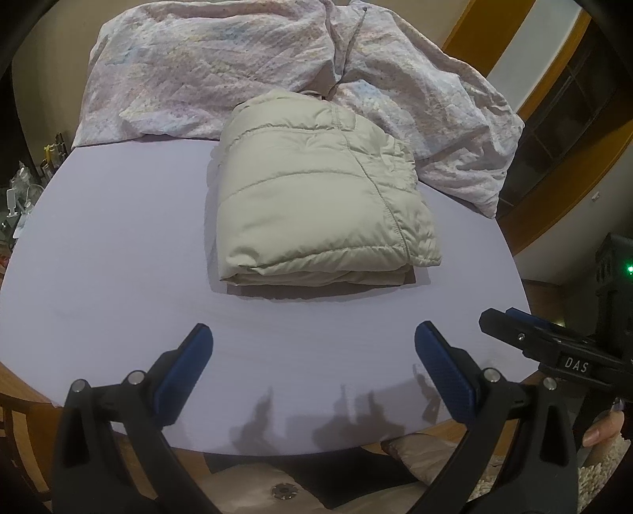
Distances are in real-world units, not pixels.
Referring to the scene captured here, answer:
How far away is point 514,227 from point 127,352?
6.473 ft

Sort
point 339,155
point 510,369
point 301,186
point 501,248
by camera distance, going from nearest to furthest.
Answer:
1. point 301,186
2. point 339,155
3. point 510,369
4. point 501,248

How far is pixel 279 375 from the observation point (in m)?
0.254

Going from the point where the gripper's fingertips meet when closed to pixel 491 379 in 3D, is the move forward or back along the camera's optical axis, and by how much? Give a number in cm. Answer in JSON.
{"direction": "back", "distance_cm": 6.9}

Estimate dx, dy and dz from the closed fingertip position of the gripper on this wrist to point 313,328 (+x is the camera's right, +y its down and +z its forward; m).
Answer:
(-0.002, 0.053, 0.165)

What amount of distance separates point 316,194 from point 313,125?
131 millimetres

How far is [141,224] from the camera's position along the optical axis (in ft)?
0.932

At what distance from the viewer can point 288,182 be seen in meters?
0.259

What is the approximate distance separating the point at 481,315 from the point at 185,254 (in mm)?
331

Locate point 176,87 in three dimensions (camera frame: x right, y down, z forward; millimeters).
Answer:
(-266, -327, 323)

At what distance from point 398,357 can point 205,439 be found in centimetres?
27.2

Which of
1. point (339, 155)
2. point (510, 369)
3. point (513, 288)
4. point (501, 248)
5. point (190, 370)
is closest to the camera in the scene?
point (190, 370)

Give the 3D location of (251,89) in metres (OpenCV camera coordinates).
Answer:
(-0.121, -0.318, 0.365)

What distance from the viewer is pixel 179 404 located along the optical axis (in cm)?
7.0

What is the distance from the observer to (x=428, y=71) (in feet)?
1.209

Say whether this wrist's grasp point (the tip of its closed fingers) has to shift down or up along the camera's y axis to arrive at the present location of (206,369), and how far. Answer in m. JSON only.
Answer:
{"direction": "down", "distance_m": 0.089}

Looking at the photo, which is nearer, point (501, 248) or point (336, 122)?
point (336, 122)

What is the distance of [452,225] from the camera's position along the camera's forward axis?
1.703ft

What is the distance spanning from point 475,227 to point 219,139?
2.187ft

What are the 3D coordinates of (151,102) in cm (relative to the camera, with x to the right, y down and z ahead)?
(-32.5, -30.8, 32.4)

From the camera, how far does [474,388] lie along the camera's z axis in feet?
0.205

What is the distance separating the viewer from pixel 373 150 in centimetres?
35.1

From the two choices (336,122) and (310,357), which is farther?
(336,122)

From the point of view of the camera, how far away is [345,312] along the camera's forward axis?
1.049 ft

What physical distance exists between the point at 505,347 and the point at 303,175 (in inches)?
21.18

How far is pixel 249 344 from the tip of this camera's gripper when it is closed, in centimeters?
16.5
